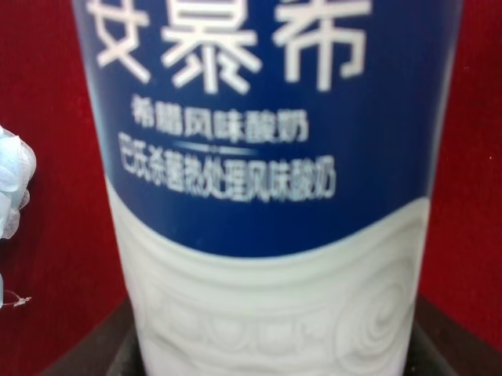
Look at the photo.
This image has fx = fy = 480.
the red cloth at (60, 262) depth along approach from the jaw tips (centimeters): 23.1
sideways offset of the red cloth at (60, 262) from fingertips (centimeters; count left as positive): 15.4
